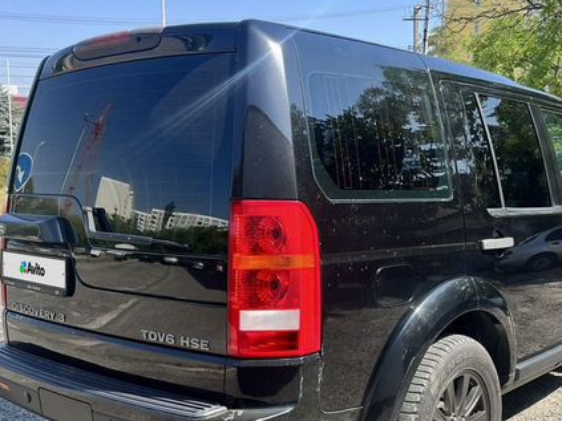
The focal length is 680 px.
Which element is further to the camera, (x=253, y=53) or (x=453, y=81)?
(x=453, y=81)

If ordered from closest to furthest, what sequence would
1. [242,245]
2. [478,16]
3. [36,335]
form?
[242,245] → [36,335] → [478,16]

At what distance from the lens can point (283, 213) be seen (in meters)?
2.27

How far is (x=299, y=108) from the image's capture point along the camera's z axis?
2.42m

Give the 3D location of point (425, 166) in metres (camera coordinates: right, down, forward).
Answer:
(0.60, -0.18, 2.81)

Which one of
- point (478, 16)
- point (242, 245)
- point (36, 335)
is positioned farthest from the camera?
point (478, 16)

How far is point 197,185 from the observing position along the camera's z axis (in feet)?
7.91

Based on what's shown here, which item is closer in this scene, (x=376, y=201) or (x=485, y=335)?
(x=376, y=201)

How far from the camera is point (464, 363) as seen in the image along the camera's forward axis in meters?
2.73

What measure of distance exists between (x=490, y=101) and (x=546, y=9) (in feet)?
52.0

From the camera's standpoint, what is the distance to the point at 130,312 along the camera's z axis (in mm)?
2575

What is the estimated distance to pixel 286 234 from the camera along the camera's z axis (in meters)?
2.26

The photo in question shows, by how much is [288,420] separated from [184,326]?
489 millimetres

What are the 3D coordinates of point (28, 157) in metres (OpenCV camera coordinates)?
(-1.15, -0.24, 3.26)

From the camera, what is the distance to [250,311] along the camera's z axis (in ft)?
7.36

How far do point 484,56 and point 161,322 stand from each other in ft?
59.5

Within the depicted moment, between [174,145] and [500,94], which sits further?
[500,94]

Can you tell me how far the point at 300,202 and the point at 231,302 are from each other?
402 mm

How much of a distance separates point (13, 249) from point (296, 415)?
1632 millimetres

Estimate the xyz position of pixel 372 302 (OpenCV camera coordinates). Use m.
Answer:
(0.33, 0.33, 2.45)

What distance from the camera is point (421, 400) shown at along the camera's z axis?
8.31 feet

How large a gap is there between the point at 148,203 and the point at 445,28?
21306 mm

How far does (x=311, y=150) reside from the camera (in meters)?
2.40
